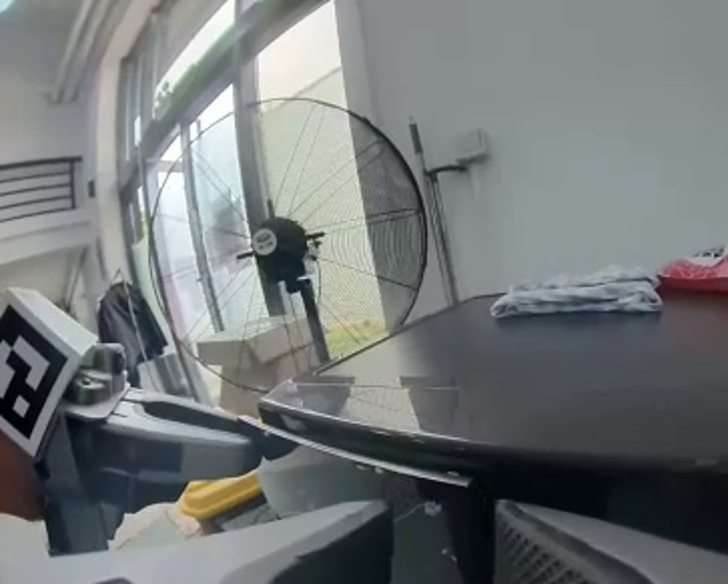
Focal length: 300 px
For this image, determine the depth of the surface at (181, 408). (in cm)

22.2 cm.

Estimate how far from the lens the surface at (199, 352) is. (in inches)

57.1 in.

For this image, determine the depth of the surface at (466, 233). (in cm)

84.8 cm.

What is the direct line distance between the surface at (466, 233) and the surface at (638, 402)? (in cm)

81.7 cm.

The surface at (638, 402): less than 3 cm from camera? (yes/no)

No.

